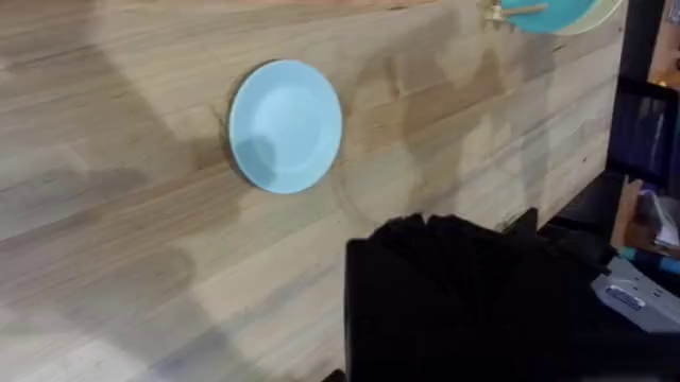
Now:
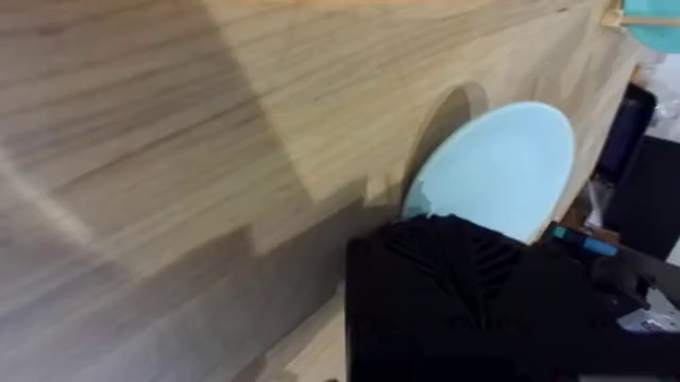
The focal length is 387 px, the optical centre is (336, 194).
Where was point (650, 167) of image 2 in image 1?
out of view
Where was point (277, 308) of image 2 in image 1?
[130, 169]
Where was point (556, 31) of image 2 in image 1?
[398, 23]
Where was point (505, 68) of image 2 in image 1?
[329, 48]
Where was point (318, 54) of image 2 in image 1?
[124, 30]
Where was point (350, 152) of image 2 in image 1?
[167, 85]
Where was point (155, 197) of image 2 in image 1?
[36, 85]
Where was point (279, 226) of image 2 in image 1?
[119, 118]
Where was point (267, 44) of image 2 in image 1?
[88, 24]
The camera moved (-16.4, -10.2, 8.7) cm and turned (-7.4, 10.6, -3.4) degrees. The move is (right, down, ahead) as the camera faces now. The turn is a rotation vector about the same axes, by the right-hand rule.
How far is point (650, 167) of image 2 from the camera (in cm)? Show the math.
Match in image 1: out of view, so can't triangulate
Estimated depth ≈ 172.9 cm
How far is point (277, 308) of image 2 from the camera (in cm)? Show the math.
Match in image 1: (130, 169)
Lens distortion: small
Without the rotation = (130, 169) rotated by (7.4, -10.6, 3.4) degrees = (25, 95)
Parallax in x = 25 - 277 = -252 px
Pixels from centre = 25 - 336 = -311 px
Depth = (focal length · move right - pixels from centre · move ahead) / parallax = (387 · (-16.4) - (-311) · 8.7) / (-252) = (-6346.8 - (-2705.7)) / (-252) = -3641.1 / (-252) = 14.4 cm
